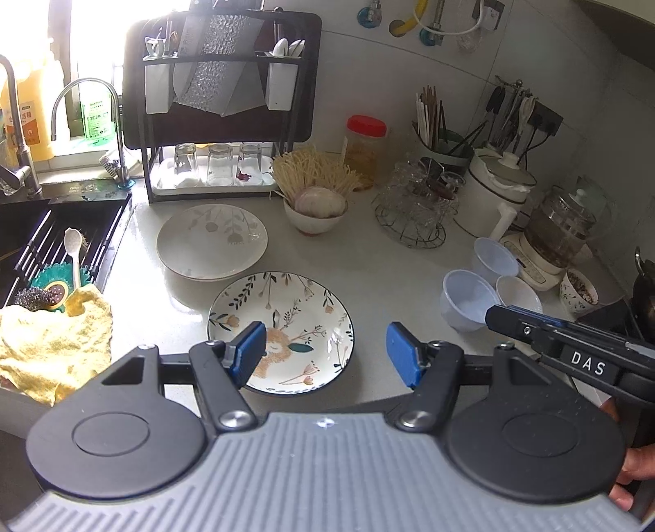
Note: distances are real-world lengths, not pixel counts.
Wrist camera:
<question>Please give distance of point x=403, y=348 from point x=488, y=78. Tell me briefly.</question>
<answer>Approximately 87.5 cm.</answer>
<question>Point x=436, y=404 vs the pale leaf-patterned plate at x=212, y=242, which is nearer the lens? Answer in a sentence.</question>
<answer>Point x=436, y=404 is nearer.</answer>
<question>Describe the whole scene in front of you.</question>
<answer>My two black gripper fingers with blue tips reach over a pale kitchen counter, with a floral plate between them and a paler plate just behind it. A dish rack with glasses and utensils stands at the back, near a bowl of thin sticks, a red-lidded jar and a white lidded pot. On the left is a dark sink with a yellow cloth at its edge, and on the right are small white bowls and a glass jug-like container.</answer>
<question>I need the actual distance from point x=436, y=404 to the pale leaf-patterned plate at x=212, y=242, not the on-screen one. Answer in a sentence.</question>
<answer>That's roughly 50.2 cm.</answer>
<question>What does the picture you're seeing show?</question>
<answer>It shows a cluttered kitchen counter beside a sink, with a black, blue-tipped gripper held open in front of a floral plate.</answer>
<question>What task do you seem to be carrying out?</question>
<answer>Probably handling or tidying dishes.</answer>
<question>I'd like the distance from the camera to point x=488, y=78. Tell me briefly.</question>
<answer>Maybe 66.5 cm.</answer>
